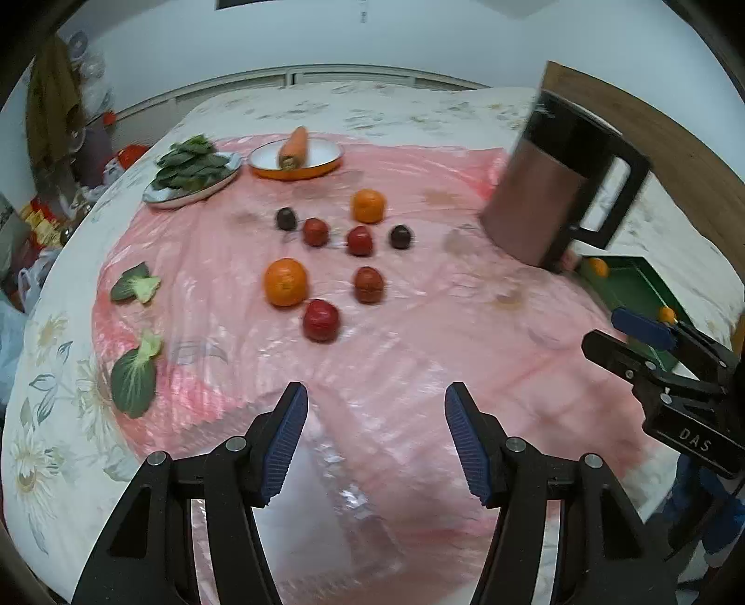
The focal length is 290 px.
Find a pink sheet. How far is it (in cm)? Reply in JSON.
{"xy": [484, 320], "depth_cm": 26.3}
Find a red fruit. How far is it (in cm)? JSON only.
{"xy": [321, 320], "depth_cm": 22.9}
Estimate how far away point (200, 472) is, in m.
0.064
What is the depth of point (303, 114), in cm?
64.9
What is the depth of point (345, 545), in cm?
14.2
